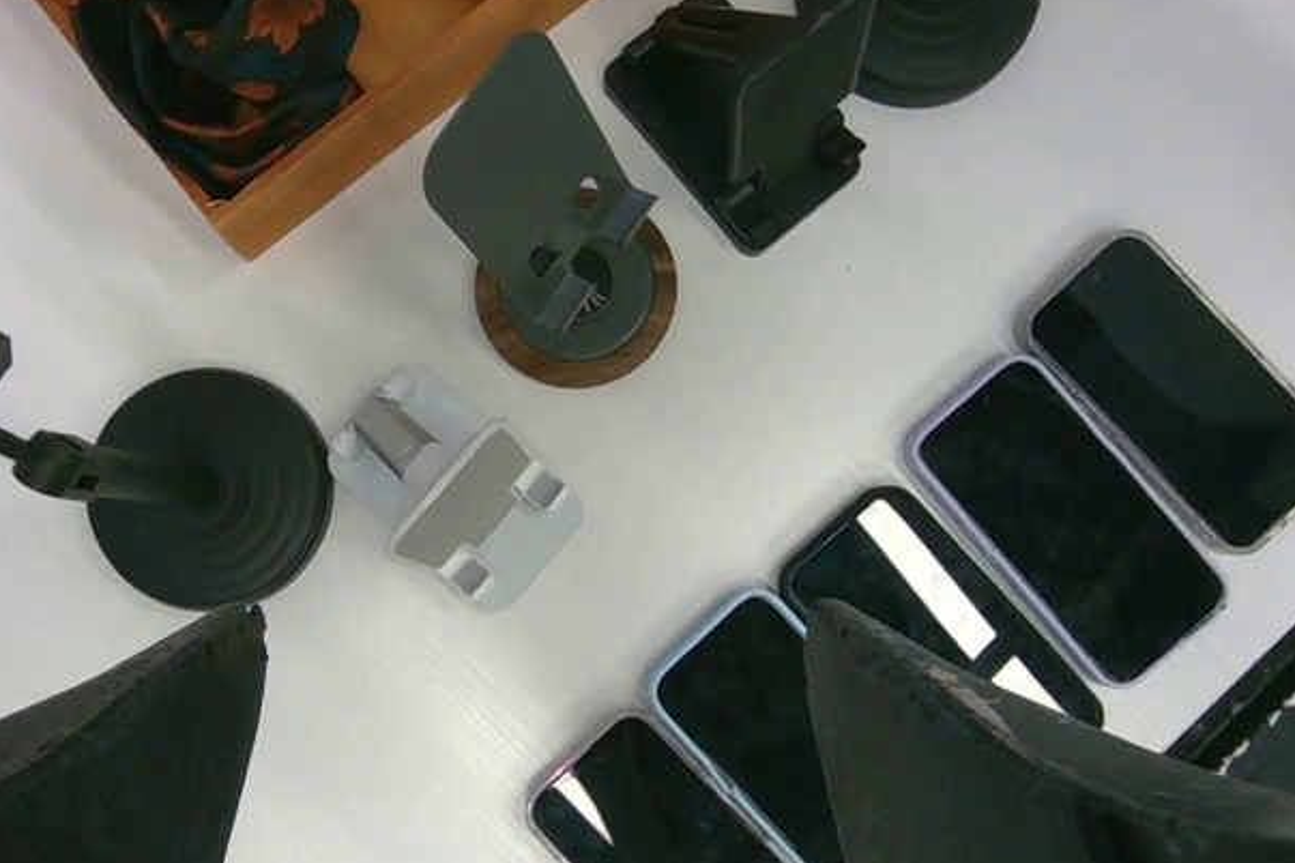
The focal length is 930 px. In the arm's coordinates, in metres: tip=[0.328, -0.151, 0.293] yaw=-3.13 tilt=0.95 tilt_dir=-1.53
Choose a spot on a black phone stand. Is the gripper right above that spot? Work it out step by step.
Black phone stand: at (733, 80)
Spot straight below the gripper: (559, 585)
Error right in the image ~ 0.066 m
Error up in the image ~ 0.185 m
Image right, in the arm's axes = (cos(yaw), sin(yaw)) = (cos(-3.13), sin(-3.13)) = (-1.000, -0.012)
Image up, in the arm's axes = (-sin(yaw), cos(yaw)) = (0.012, -1.000)
Move = error right * image right + error up * image up = 0.066 * (-1.000, -0.012) + 0.185 * (0.012, -1.000) = (-0.064, -0.186) m
Target = tip + move = (0.328, -0.151) + (-0.064, -0.186) = (0.264, -0.337) m
Distance to move = sqrt((-0.064)**2 + (-0.186)**2) = 0.197 m
Lined up (within 0.02 m)? 0.197 >= 0.02, so no
